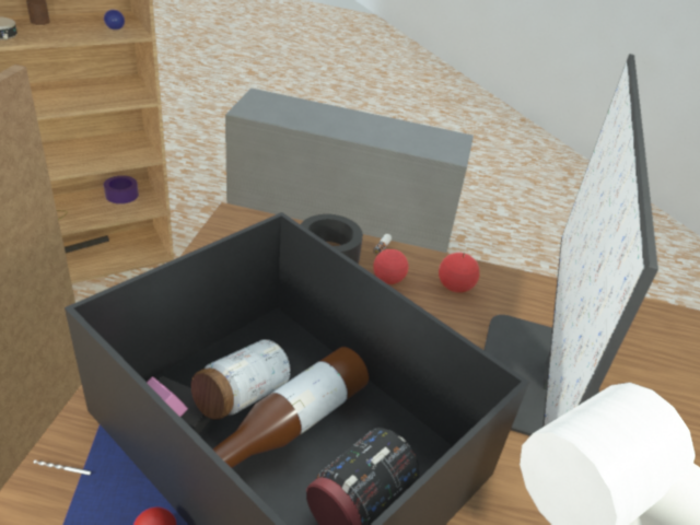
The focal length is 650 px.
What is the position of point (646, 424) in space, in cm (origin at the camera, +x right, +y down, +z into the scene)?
(17.5, 9.6, 37.7)

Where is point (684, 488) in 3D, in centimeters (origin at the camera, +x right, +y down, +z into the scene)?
(20.3, 13.7, 38.6)

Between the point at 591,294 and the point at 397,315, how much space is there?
23.0 centimetres

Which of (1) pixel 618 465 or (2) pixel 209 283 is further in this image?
(2) pixel 209 283

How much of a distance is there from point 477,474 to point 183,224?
209.0 cm

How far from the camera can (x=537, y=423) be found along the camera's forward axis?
84.9cm

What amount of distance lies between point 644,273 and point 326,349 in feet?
1.713

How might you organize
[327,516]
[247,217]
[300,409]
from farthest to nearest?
[247,217] → [300,409] → [327,516]

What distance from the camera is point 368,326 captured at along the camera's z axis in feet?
2.773

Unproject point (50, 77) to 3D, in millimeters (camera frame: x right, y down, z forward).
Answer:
(-922, -572, 2083)

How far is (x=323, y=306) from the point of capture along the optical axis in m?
0.901

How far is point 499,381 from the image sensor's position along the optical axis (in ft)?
2.339

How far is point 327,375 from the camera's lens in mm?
810

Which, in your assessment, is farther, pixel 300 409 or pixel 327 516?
pixel 300 409

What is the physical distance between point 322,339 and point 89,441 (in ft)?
1.051

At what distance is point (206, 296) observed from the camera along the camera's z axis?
0.858 meters

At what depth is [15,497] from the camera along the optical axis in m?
0.722

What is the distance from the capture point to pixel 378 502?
683mm

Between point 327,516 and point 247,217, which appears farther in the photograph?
point 247,217

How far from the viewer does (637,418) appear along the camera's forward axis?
38.1cm

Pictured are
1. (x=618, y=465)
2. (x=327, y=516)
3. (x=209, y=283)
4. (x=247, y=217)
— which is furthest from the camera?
(x=247, y=217)

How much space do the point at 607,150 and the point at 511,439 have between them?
0.396 meters

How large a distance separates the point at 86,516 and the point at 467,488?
40.9cm
